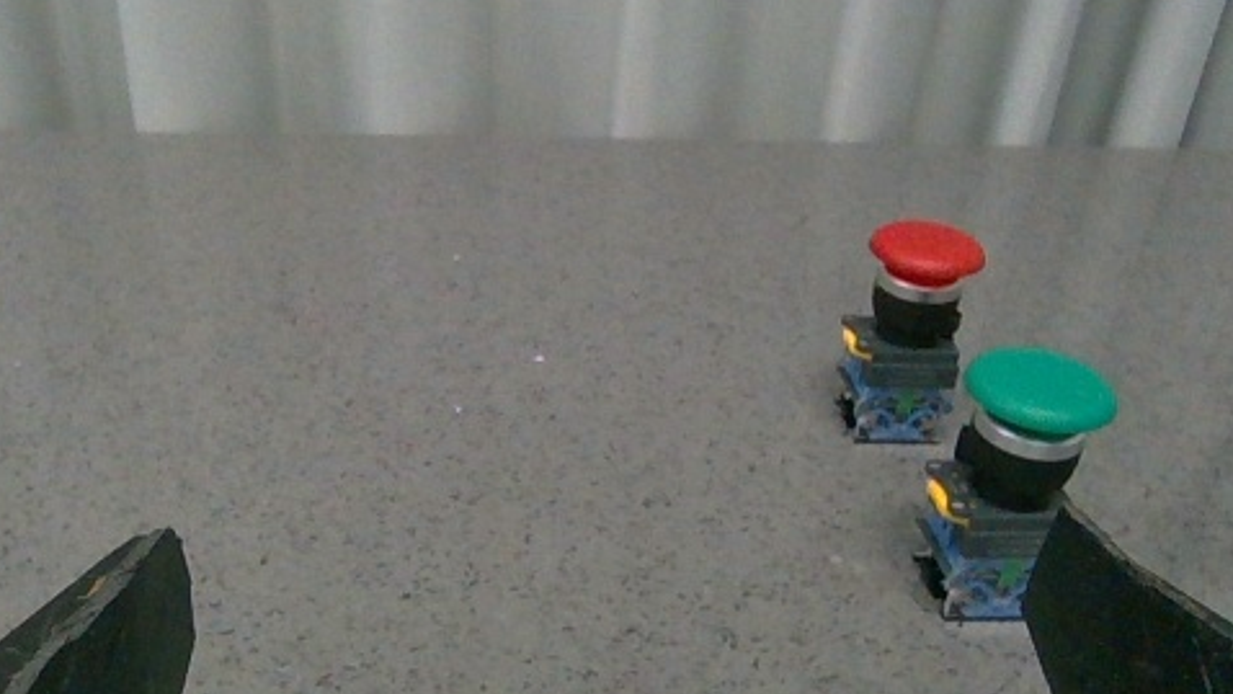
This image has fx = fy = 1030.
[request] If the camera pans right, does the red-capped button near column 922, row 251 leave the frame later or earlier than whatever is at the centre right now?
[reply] later
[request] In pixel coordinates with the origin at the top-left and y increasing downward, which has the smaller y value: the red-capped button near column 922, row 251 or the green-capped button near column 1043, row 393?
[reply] the red-capped button
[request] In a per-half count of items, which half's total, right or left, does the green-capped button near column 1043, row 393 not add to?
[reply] left
